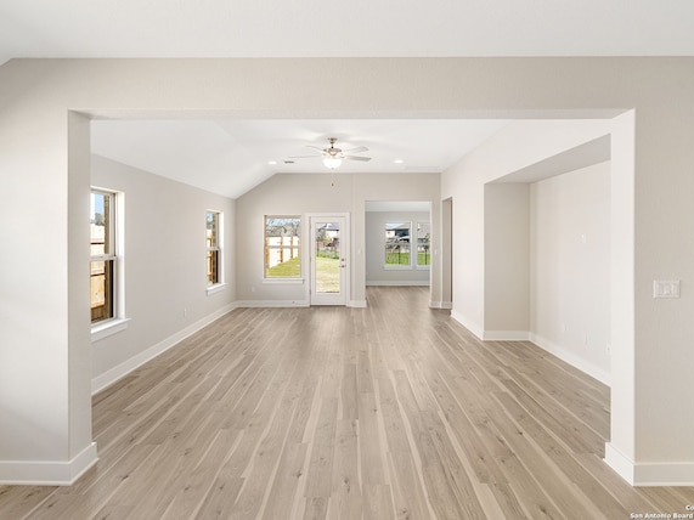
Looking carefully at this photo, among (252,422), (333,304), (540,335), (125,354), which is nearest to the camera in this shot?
(252,422)

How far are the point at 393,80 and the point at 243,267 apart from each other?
7.20 m

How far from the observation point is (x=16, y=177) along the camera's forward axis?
250 cm

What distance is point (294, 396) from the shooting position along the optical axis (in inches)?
150

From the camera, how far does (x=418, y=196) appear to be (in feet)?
29.2

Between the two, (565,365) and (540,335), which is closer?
(565,365)

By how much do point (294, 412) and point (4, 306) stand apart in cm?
213

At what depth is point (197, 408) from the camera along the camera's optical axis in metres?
3.54

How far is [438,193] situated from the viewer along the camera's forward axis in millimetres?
8914

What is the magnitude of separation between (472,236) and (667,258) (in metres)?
4.08

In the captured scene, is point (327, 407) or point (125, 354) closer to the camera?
point (327, 407)

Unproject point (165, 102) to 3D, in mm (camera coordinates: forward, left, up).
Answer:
(2522, 1099, 956)

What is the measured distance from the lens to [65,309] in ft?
8.23

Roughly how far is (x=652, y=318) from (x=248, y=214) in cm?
784

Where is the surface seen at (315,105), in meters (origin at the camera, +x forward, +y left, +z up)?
(2.52, 0.19, 0.94)

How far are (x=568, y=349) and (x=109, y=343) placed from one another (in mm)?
5047

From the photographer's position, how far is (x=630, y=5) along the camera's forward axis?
6.45ft

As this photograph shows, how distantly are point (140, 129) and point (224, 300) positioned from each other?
479cm

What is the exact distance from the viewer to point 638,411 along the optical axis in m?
2.45

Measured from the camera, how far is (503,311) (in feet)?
19.3

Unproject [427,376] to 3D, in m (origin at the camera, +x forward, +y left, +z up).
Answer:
(4.38, -0.85, -1.23)

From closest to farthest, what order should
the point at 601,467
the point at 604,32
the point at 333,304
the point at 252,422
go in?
the point at 604,32, the point at 601,467, the point at 252,422, the point at 333,304

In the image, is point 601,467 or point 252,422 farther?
point 252,422
